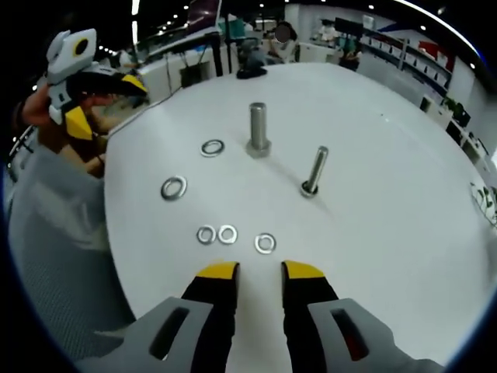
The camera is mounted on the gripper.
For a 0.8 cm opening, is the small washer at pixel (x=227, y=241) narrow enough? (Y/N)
N

